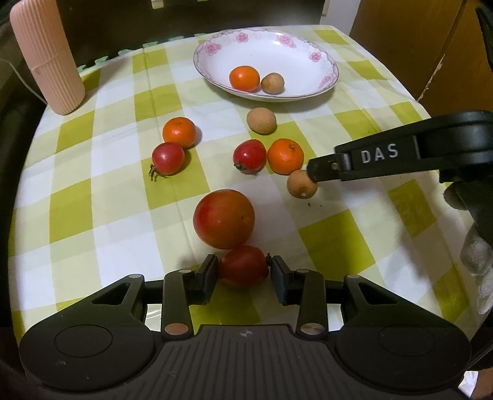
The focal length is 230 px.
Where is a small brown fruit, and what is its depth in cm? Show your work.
Position in the image: (301, 183)
Opposite edges: (290, 174), (311, 197)
Size in the image = √((311 − 290)² + (197 − 174)²) = 31 px
True size ≈ 2.7 cm
Distance from the camera = focal length × true size / size in the image = 230 × 2.7 / 31 = 20.0 cm
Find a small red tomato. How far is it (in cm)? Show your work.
Position in the image: (243, 271)
Opposite edges: (237, 247), (246, 287)
Size in the image = √((246 − 237)² + (287 − 247)²) = 41 px
True size ≈ 2.7 cm
Distance from the camera = focal length × true size / size in the image = 230 × 2.7 / 41 = 15.1 cm
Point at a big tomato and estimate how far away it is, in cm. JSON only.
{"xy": [223, 218], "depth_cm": 15.0}
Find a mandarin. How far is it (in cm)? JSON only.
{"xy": [244, 78], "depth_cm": 22.0}
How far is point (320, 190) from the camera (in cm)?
20.5
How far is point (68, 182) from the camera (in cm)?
18.6
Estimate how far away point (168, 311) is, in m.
0.070
